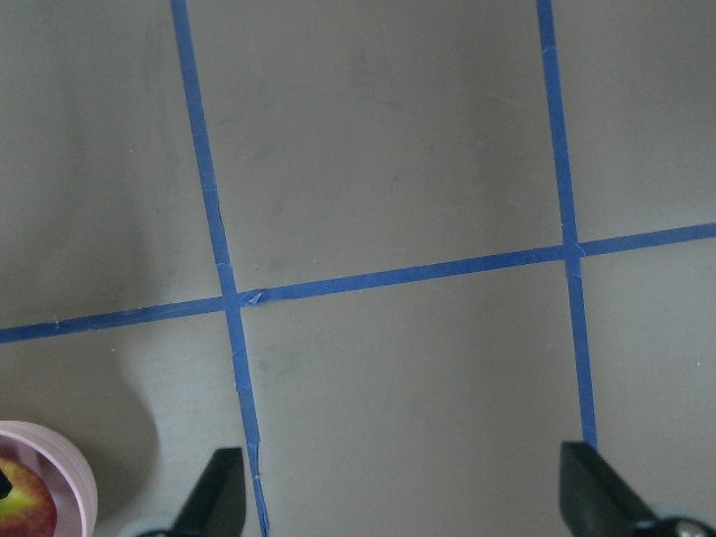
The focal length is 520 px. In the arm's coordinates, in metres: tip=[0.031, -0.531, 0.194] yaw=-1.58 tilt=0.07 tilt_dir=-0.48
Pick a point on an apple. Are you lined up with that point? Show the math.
Apple: at (28, 511)
Going straight down, the gripper lands at: (371, 343)
Error right in the image ≈ -0.210 m
Error up in the image ≈ -0.090 m
Image right, in the arm's axes = (cos(yaw), sin(yaw)) = (cos(-1.58), sin(-1.58)) = (-0.009, -1.000)
Image up, in the arm's axes = (-sin(yaw), cos(yaw)) = (1.000, -0.009)
Move = error right · image right + error up · image up = -0.210 · (-0.009, -1.000) + (-0.090) · (1.000, -0.009) = (-0.088, 0.211) m
Goal = tip + move = (0.031, -0.531) + (-0.088, 0.211) = (-0.057, -0.320) m
Length of the move = √((-0.088)² + 0.211²) = 0.229 m
Lined up (within 0.02 m)? 0.229 ≥ 0.02, so no
